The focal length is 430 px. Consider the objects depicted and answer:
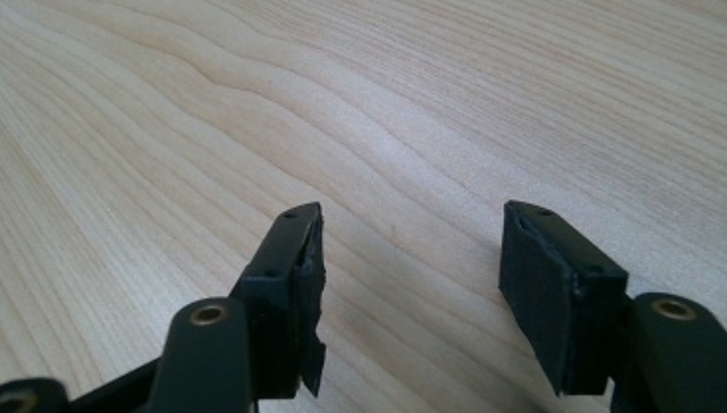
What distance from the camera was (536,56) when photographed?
0.14 m

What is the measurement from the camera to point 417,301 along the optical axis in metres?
0.11

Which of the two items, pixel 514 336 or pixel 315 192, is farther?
pixel 315 192

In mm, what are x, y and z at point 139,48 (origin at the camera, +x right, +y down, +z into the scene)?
(-95, -67, 185)

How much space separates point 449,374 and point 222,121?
11.4 cm

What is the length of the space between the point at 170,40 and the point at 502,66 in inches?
5.36

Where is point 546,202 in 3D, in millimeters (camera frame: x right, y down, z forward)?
(51, -1, 117)

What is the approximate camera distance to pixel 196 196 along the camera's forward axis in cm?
14.4

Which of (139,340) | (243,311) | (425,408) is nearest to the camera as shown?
(243,311)

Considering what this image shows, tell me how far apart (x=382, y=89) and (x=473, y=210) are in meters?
0.05

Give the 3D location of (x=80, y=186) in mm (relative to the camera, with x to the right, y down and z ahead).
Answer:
(-103, -7, 158)

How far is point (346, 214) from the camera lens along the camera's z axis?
12.9cm

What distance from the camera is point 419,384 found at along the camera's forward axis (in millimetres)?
105

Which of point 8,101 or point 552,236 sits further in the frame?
point 8,101

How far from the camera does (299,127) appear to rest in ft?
0.48

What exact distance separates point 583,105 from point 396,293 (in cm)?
8.0

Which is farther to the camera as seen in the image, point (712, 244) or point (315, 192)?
point (315, 192)

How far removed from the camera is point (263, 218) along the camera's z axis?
13.5 centimetres

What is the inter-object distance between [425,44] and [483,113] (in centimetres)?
3.6

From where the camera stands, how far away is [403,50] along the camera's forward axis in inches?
5.94

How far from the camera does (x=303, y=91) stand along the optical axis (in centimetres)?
15.3

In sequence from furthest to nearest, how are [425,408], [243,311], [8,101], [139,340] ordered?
1. [8,101]
2. [139,340]
3. [425,408]
4. [243,311]

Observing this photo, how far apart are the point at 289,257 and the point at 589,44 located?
0.12 m
